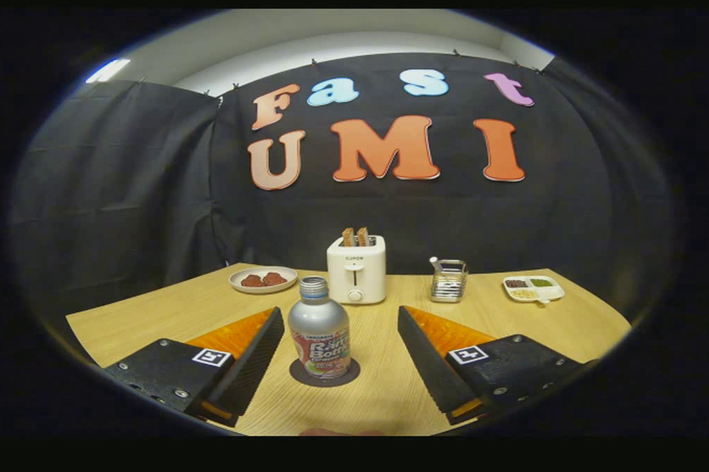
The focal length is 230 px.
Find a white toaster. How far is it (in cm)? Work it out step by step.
Location: (356, 263)
Edge pixels: (328, 269), (385, 269)
Size in pixels = 385 - 328 = 57 px
Physical size ≈ 13.3 cm
Depth = focal length × physical size / size in pixels = 230 × 13.3 / 57 = 53.7 cm
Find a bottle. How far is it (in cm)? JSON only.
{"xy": [319, 318], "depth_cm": 21.8}
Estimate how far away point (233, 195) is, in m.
0.992
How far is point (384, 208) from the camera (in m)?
0.781
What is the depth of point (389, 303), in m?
0.502
